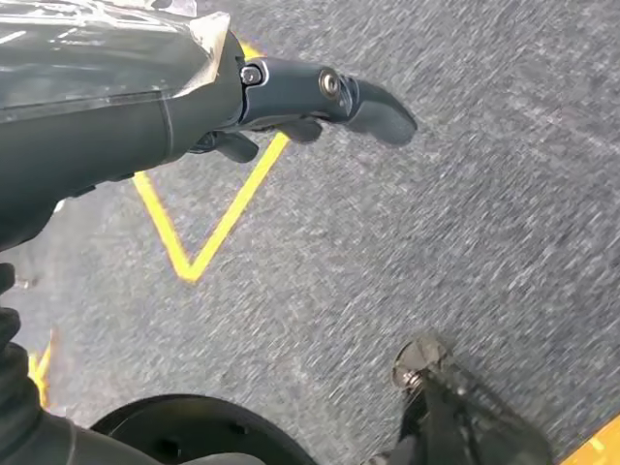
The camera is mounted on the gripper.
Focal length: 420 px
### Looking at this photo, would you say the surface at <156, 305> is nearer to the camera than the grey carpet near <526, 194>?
No.

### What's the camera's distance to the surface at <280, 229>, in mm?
779 mm.

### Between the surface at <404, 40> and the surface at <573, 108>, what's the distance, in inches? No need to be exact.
11 in.

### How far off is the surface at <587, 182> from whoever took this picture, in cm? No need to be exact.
50 cm.

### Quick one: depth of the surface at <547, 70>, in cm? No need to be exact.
54 cm.

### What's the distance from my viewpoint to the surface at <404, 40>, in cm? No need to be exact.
68 cm.

